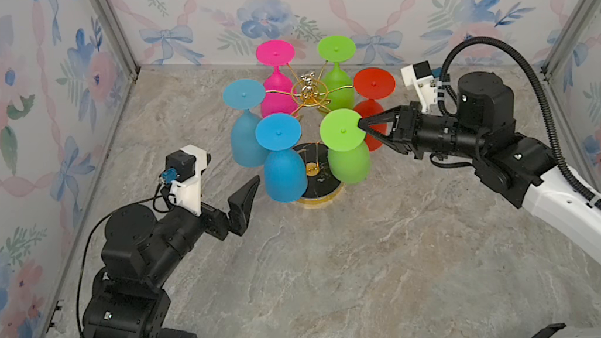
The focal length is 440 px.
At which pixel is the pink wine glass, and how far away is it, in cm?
(280, 95), 77.6 cm
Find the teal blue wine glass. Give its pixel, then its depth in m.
(244, 95), 0.772 m
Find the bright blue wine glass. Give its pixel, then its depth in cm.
(285, 171), 77.4 cm
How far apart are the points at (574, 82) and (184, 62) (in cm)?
108.5
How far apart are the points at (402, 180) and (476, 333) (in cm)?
33.9
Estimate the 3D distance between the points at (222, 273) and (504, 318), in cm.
55.0
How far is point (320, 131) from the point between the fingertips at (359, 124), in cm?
6.4
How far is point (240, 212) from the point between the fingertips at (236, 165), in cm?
10.1
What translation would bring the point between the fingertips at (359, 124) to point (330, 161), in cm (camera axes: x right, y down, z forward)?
-4.4, 7.0, 9.5
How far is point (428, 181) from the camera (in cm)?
101.1
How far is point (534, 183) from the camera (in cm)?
52.7
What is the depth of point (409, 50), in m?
1.239
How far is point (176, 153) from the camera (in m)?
0.568
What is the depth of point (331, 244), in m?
0.916
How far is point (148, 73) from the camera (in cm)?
123.6
